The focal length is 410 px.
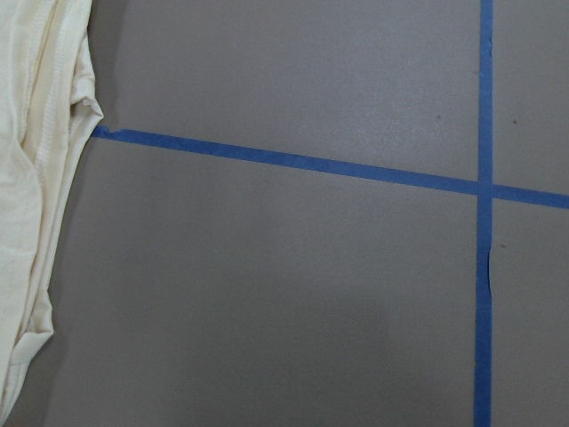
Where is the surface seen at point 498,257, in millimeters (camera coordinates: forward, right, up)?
(264, 137, -29)

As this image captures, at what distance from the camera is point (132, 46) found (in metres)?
0.32

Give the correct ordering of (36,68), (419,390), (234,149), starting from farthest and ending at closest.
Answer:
(36,68)
(234,149)
(419,390)

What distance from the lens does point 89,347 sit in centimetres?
24.3

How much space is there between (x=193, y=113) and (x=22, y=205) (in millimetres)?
128

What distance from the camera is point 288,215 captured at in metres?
0.27

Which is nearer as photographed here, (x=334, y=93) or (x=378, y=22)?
(x=334, y=93)

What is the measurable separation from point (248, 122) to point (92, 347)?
17.7cm

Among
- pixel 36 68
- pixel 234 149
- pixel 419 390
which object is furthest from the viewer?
pixel 36 68

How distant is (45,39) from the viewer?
319 mm

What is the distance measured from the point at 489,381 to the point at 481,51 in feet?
0.78

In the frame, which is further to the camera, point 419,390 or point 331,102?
point 331,102

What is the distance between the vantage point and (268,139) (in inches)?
11.43

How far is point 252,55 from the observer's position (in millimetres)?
314

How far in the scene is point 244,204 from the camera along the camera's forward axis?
27.4 cm

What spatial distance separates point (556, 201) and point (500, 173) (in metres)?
0.04

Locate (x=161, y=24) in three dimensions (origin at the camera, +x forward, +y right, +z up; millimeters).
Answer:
(322, -97, 147)

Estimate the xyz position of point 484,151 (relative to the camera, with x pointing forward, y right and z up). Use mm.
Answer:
(289, 140, 43)

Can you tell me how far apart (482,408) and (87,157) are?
0.30 meters

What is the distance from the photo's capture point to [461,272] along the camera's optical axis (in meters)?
0.26

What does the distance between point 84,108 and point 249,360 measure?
0.21 metres

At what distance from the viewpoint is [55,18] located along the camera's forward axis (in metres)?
0.32

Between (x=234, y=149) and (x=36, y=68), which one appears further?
(x=36, y=68)
